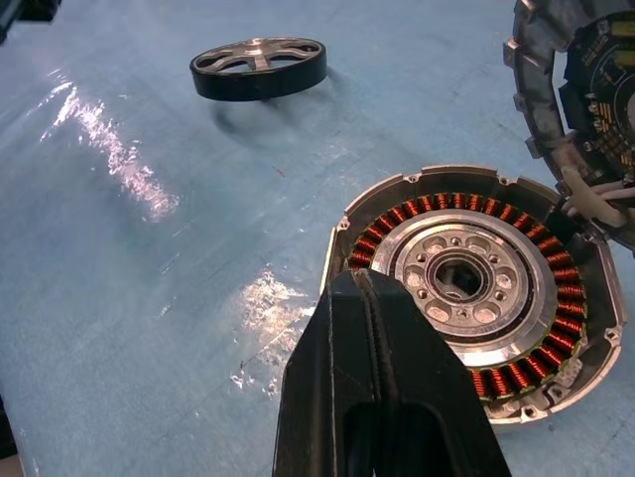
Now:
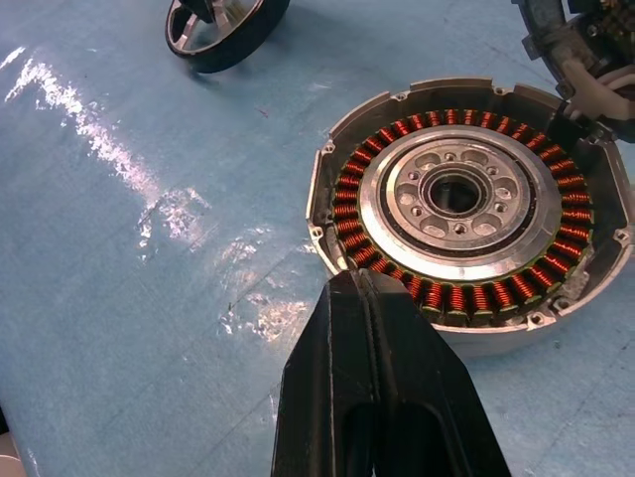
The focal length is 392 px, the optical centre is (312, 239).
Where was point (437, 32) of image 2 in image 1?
[448, 104]
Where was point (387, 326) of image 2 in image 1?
on the gripper
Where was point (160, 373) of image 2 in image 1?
[172, 426]
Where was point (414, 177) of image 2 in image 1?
[421, 259]
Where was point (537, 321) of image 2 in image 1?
[530, 414]
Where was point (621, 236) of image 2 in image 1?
[611, 335]
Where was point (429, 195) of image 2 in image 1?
[434, 278]
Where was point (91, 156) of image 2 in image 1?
[117, 203]
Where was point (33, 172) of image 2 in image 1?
[61, 215]
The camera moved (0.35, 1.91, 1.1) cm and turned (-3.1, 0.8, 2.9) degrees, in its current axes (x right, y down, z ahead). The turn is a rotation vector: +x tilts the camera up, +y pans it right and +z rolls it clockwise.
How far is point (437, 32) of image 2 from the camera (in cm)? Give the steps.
Same point in image 1: (448, 104)
Lens distortion: small
Without the rotation = (448, 104) rotated by (3.1, -0.8, -2.9) degrees = (437, 74)
Disparity in y = 74 - 32 = 42 px
Pixels from centre = 74 - 239 = -165 px
Depth = (focal length * move down - pixels from centre * move ahead) / disparity = (392 * 1.91 - (-165) * 1.1) / 42 = (748.72 - (-181.5)) / 42 = 930.22 / 42 = 22.1 cm
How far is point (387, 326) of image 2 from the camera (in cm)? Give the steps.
Same point in image 1: it moves with the camera, so can't triangulate
Estimated depth: about 7.1 cm
